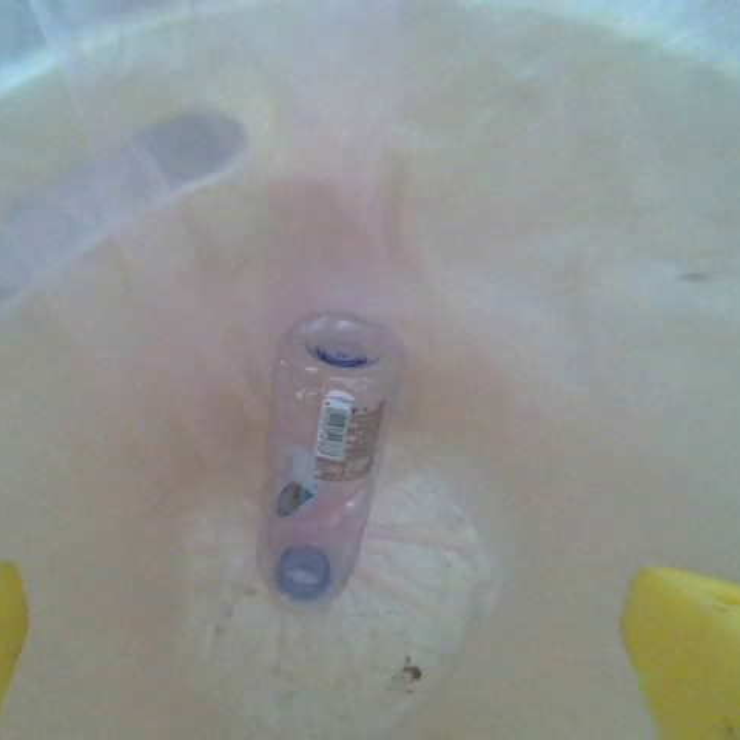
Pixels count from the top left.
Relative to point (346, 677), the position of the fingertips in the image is higher.
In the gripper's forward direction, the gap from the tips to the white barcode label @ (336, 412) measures 15 cm.
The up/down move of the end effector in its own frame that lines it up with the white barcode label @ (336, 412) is 5 cm down.
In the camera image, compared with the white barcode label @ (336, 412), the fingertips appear lower.
